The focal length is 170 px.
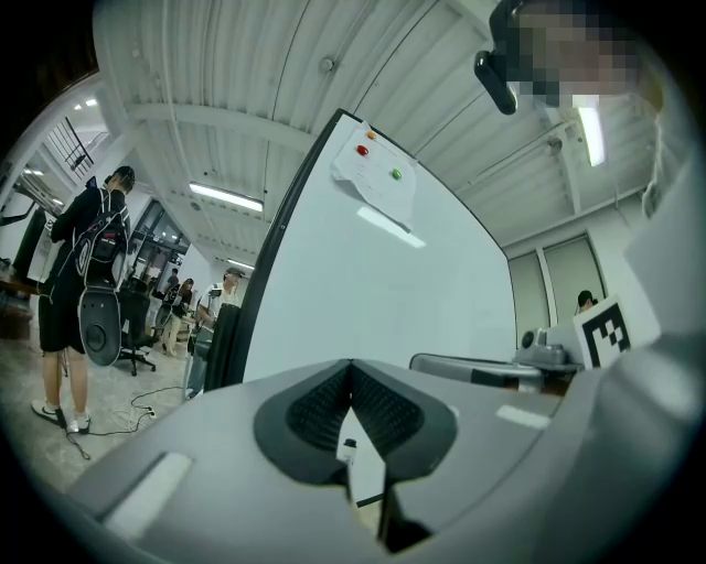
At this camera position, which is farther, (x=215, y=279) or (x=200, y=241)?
(x=215, y=279)

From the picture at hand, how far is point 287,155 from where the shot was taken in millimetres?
1525

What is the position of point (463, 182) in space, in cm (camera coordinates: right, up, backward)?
(121.7, 109.3, -146.7)

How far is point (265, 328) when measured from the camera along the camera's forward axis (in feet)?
0.565

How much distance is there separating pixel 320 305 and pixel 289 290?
0.044 metres

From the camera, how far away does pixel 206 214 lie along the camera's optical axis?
233.9 cm

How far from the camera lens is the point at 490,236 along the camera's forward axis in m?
0.684

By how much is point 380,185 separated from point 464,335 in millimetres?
407

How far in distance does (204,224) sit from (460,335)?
4.652 metres

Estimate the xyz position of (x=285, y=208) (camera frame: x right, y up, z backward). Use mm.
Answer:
(-94, 102, -211)

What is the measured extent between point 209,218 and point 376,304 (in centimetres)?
396.7

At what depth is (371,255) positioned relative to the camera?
0.268m

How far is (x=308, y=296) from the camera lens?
205 mm

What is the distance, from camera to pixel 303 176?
0.779 feet

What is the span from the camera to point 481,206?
170.3cm

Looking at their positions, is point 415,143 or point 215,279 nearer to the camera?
point 415,143

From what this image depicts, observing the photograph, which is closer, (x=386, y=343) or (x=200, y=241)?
(x=386, y=343)
